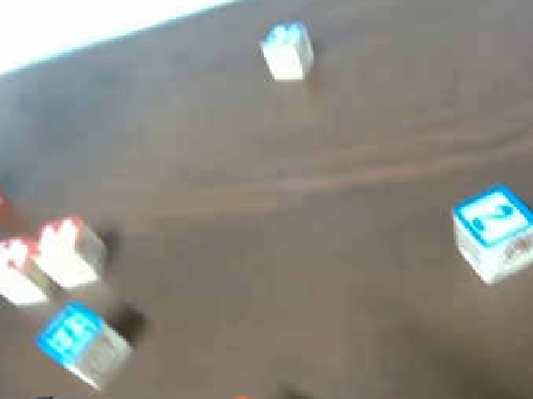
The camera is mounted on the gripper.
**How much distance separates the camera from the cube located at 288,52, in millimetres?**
The cube located at 288,52 appears at a camera distance of 415 millimetres.

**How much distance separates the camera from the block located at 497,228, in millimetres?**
The block located at 497,228 appears at a camera distance of 238 millimetres.

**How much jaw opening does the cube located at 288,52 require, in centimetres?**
From the image, the width of the cube located at 288,52 is estimated at 3.9 centimetres.

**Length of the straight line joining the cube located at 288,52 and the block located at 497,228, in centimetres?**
A string stretched from the cube located at 288,52 to the block located at 497,228 would measure 25.5 centimetres.

